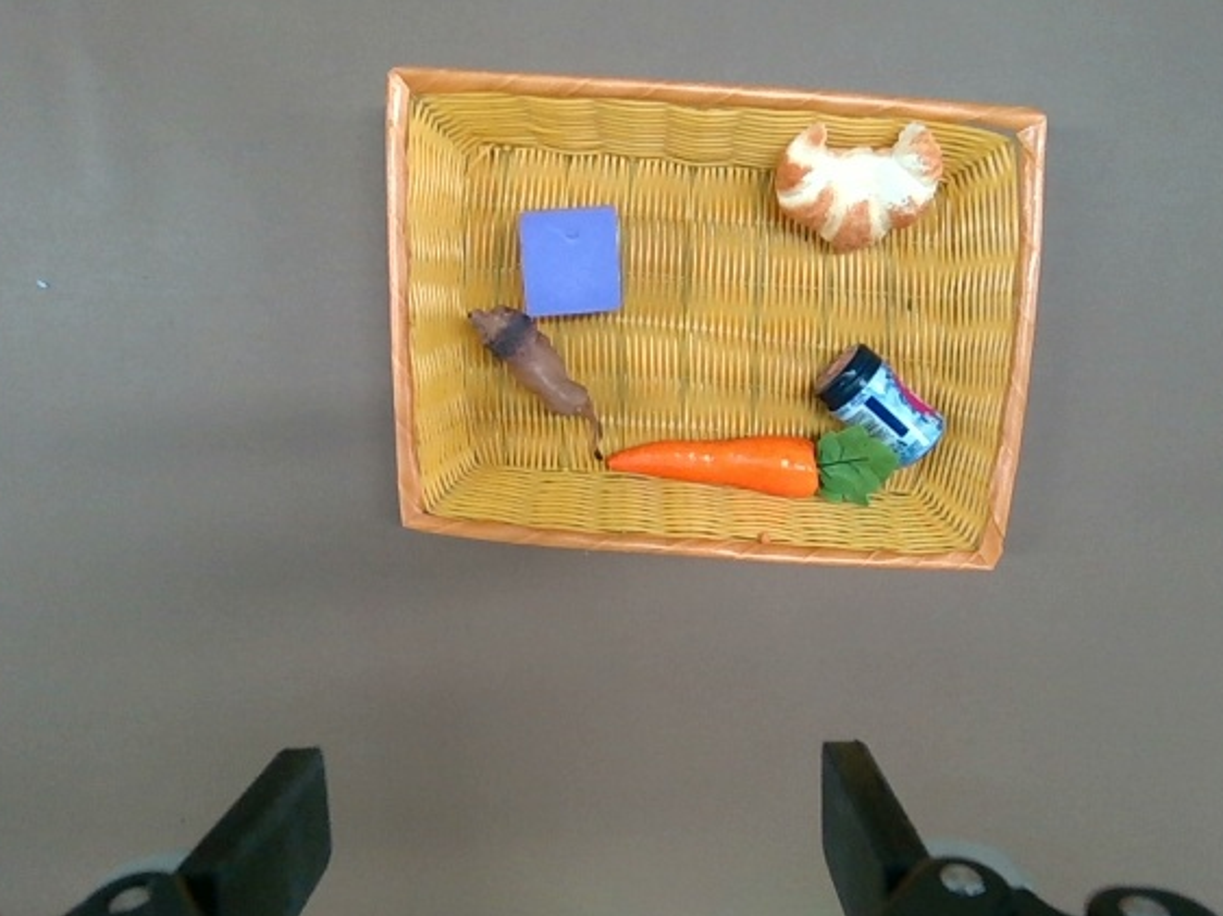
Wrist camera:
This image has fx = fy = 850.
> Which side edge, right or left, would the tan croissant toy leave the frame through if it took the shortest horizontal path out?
Right
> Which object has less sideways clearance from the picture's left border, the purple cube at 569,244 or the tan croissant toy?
The purple cube
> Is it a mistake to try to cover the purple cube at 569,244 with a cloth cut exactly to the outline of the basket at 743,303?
No
